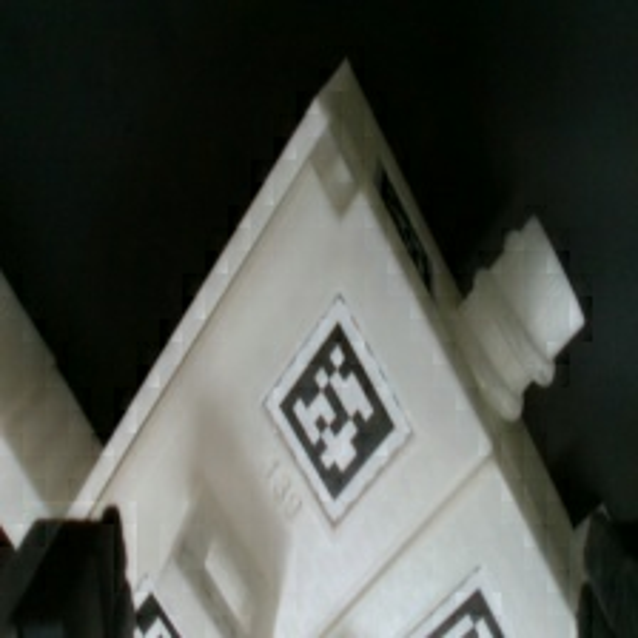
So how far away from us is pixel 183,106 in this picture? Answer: It's about 15.4 centimetres away.
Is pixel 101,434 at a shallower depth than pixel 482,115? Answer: No.
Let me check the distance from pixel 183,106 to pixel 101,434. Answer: That's roughly 8.9 centimetres.
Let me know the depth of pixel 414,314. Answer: Pixel 414,314 sits about 9.7 centimetres away.
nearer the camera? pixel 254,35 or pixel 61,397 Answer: Pixel 254,35 is closer.
